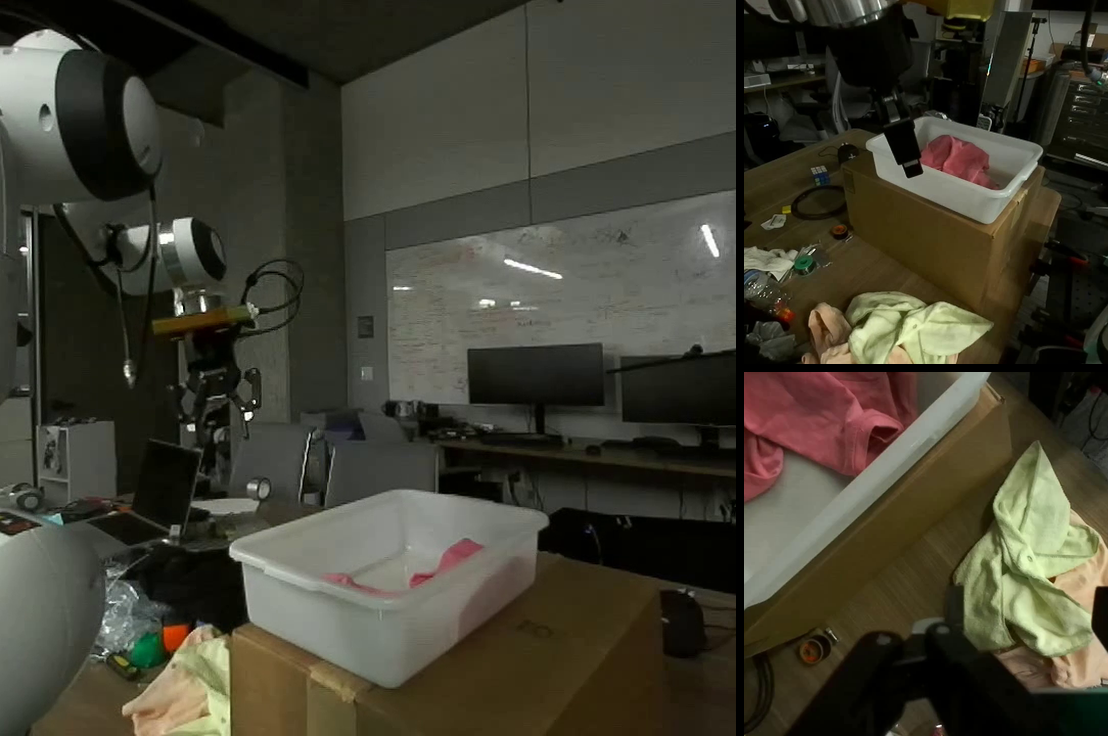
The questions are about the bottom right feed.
Query: What distance separates the point at [862, 660] from the camera (centimetres)? A rough figure will do. Number only.
Result: 11
Query: Need to know the nearer one: the point at [788, 508] or the point at [853, 639].
Result: point at [788, 508]
Query: closer to camera: the point at [864, 392] or the coil seen at [768, 683]?
Result: point at [864, 392]
Query: Need the farther of the point at [908, 395] and the point at [990, 559] from the camera.
Result: point at [990, 559]
